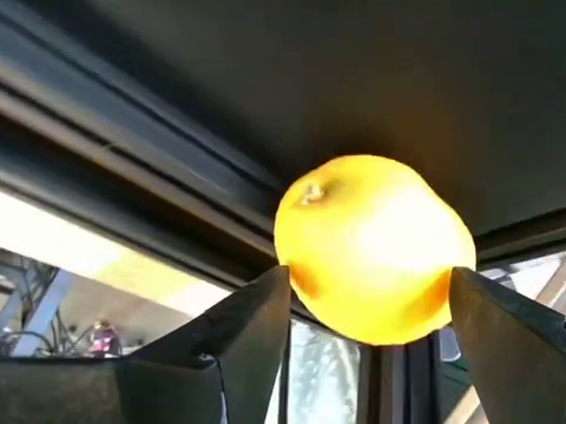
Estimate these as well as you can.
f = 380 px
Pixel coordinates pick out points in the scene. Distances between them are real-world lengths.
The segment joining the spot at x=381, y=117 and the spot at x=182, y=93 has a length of 62 millimetres.
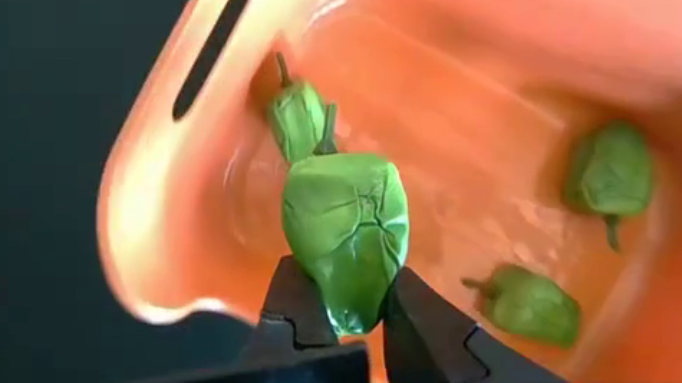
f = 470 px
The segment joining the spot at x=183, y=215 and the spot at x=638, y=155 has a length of 188 millimetres.
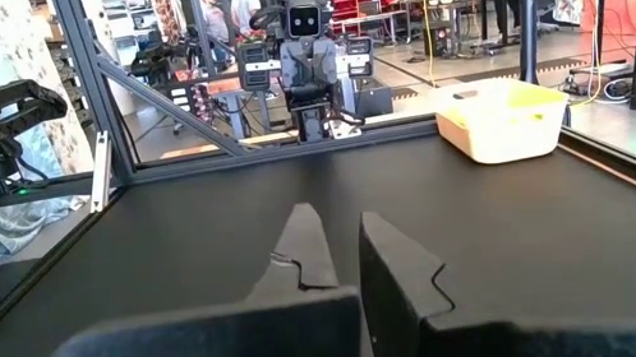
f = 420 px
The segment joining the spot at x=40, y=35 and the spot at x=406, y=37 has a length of 3580 millimetres.
